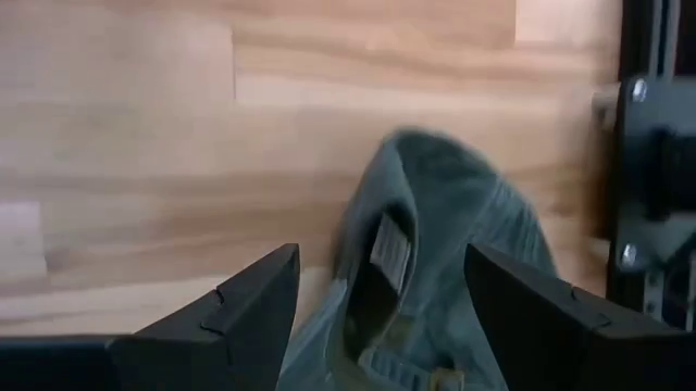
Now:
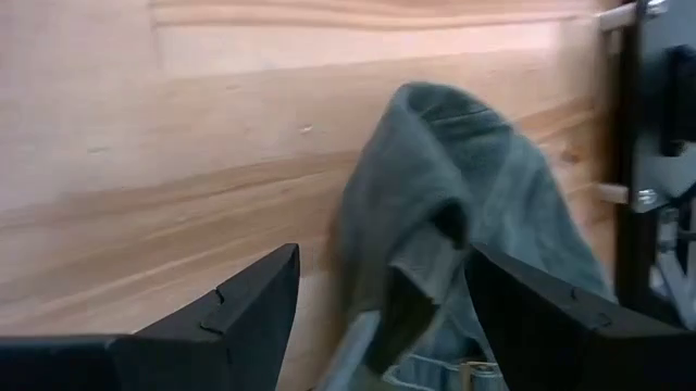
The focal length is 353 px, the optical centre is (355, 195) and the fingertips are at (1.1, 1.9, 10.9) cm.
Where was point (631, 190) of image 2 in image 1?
[614, 247]
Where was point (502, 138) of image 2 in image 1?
[486, 181]
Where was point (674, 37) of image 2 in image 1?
[660, 115]
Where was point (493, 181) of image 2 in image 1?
[474, 217]
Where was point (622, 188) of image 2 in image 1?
[607, 243]
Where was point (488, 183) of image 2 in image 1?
[471, 217]
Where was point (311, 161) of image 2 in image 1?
[325, 175]
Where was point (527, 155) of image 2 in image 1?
[509, 198]
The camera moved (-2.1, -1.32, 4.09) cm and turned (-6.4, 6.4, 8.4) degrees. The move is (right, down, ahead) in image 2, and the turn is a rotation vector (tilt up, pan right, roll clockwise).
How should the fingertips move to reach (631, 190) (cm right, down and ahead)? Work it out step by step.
In image 1: (614, 247)
Lens distortion: small
Corrected for the turn = (614, 247) rotated by (6.4, -6.4, -8.4) degrees = (558, 172)
Shift in x = 558 - 631 = -73 px
Pixels from centre = 558 - 355 = 203 px
Depth = (focal length × move right - pixels from centre × move ahead) / shift = (353 × (-2.1) - 203 × 4.09) / (-73) = (-741.3 - 830.27) / (-73) = -1571.57 / (-73) = 21.5 cm
Right of the camera ≈ 17.0 cm
Down from the camera ≈ -0.3 cm
Offset = (right, down, depth) - fingertips = (17.0, -0.3, 21.5) - (1.1, 1.9, 10.9) = (15.9, -2.2, 10.6) cm
Between the fingers? no
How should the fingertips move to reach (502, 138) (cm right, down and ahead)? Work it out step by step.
In image 1: (486, 181)
Lens distortion: small
Corrected for the turn = (486, 181) rotated by (6.4, -6.4, -8.4) degrees = (438, 127)
Shift in x = 438 - 502 = -64 px
Pixels from centre = 438 - 355 = 83 px
Depth = (focal length × move right - pixels from centre × move ahead) / shift = (353 × (-2.1) - 83 × 4.09) / (-64) = (-741.3 - 339.47) / (-64) = -1080.77 / (-64) = 16.9 cm
Right of the camera = (x - centre x) × depth / focal length = (502 - 355) × 16.9 / 353 = 7.0 cm
Down from the camera = (y - centre y) × depth / focal length = (138 - 195) × 16.9 / 353 = -2.7 cm
Offset = (right, down, depth) - fingertips = (7.0, -2.7, 16.9) - (1.1, 1.9, 10.9) = (5.9, -4.6, 6.0) cm
Between the fingers? no
